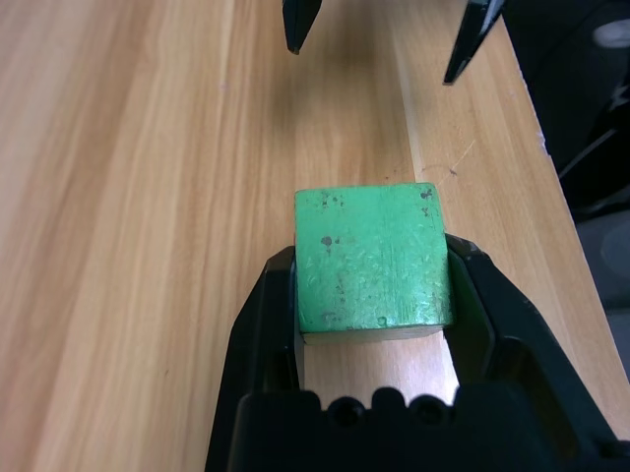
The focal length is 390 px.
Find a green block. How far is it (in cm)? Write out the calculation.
Position in the image: (370, 243)
Opposite edges: (297, 267), (446, 259)
Apparent size = √((446 − 297)² + (267 − 259)²) = 149 px
Actual size ≈ 4.1 cm
Depth = focal length × actual size ÷ apparent size = 390 × 4.1 ÷ 149 = 10.7 cm
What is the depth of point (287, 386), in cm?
8.6
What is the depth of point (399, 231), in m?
0.107
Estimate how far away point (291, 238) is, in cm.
24.9
